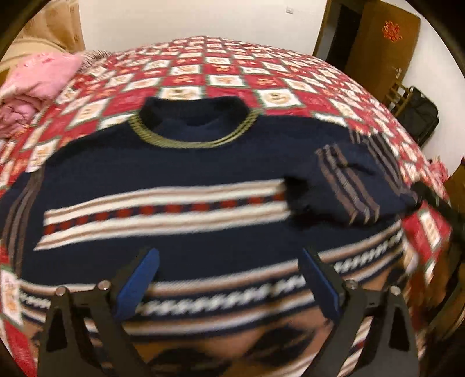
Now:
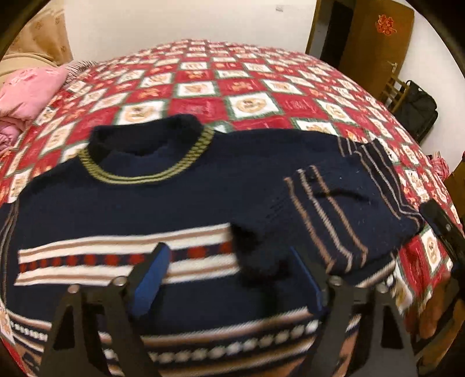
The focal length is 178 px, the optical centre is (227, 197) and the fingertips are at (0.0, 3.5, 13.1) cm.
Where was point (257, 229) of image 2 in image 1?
[308, 178]
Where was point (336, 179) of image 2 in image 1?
[352, 157]
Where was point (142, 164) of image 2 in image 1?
[196, 132]
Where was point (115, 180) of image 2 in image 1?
[170, 143]
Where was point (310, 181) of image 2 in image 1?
[334, 155]
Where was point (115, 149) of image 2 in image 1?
[168, 118]
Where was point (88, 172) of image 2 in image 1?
[138, 136]
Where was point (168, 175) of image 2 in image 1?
[221, 142]
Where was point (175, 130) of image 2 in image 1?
[227, 108]
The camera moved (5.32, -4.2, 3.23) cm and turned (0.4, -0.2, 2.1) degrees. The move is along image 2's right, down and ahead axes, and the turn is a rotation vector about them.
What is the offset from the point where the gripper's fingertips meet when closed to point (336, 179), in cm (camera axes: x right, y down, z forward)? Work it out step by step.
Same point in image 1: (352, 157)
Lens distortion: too large to triangulate
Estimated depth: about 16.8 cm
Right of the camera: about 11.9 cm
Down from the camera: about -2.0 cm
From the fingertips = (right, down, depth) - fingertips = (11.9, -2.0, 16.8) - (0.0, 3.5, 13.1) = (11.9, -5.5, 3.7) cm
Would closing now pinch that exact spot? no
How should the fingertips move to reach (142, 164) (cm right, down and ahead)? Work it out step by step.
Same point in image 1: (196, 132)
Lens distortion: too large to triangulate
Estimated depth: about 17.9 cm
Right of the camera: about -9.4 cm
Down from the camera: about -3.7 cm
From the fingertips = (right, down, depth) - fingertips = (-9.4, -3.7, 17.9) - (0.0, 3.5, 13.1) = (-9.4, -7.2, 4.8) cm
Would closing now pinch that exact spot? no
